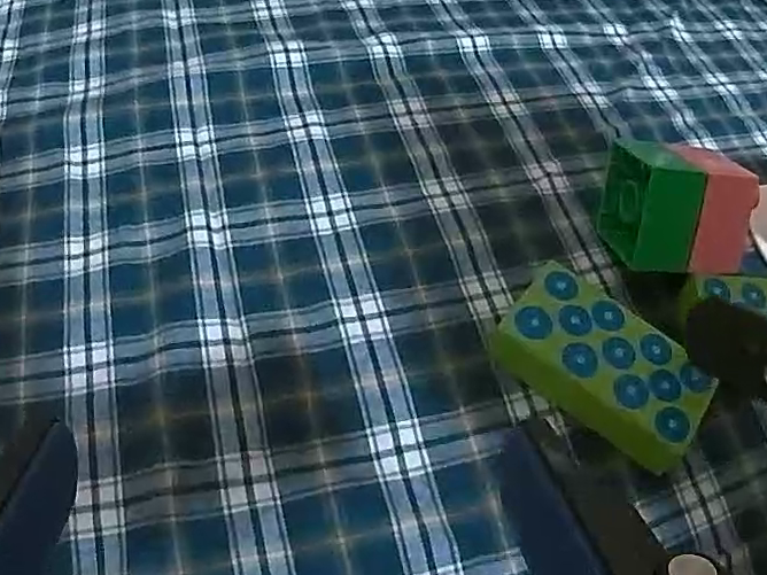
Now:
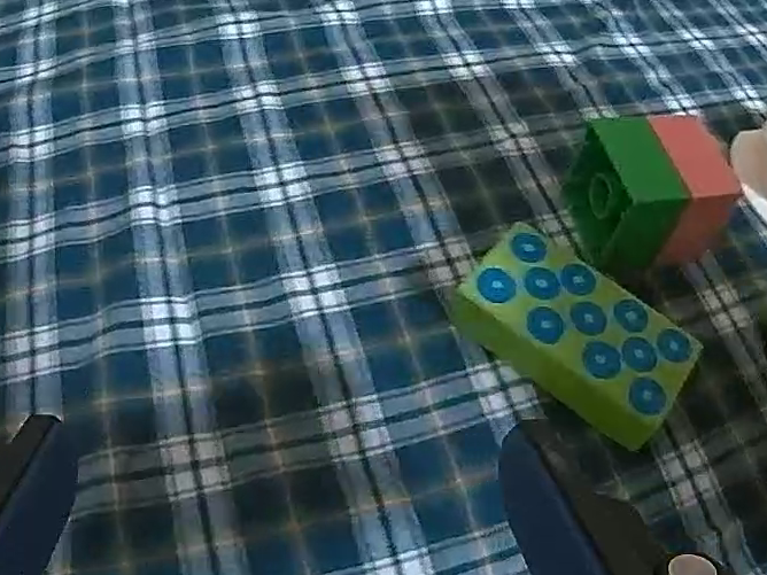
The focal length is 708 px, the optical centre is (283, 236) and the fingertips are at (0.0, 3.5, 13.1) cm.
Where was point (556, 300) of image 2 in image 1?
[589, 336]
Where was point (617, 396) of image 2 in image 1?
[645, 424]
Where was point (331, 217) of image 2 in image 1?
[376, 248]
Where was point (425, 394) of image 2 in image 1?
[463, 420]
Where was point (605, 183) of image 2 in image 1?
[630, 188]
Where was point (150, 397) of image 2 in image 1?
[207, 415]
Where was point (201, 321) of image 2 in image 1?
[253, 344]
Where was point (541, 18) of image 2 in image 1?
[575, 59]
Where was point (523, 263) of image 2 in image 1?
[557, 300]
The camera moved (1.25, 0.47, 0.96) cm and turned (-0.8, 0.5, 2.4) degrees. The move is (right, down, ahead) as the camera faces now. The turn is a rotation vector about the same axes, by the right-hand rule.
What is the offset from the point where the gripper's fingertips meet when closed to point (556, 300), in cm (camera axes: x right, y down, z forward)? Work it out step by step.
Same point in image 1: (589, 336)
Lens distortion: too large to triangulate
Estimated depth: about 16.1 cm
Right of the camera: about 6.6 cm
Down from the camera: about 1.5 cm
Offset = (right, down, depth) - fingertips = (6.6, 1.5, 16.1) - (0.0, 3.5, 13.1) = (6.6, -2.0, 3.0) cm
Between the fingers? no
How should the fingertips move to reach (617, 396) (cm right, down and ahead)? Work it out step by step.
Same point in image 1: (645, 424)
Lens distortion: too large to triangulate
Estimated depth: about 14.6 cm
Right of the camera: about 7.6 cm
Down from the camera: about 3.6 cm
Offset = (right, down, depth) - fingertips = (7.6, 3.6, 14.6) - (0.0, 3.5, 13.1) = (7.6, 0.1, 1.5) cm
Between the fingers? no
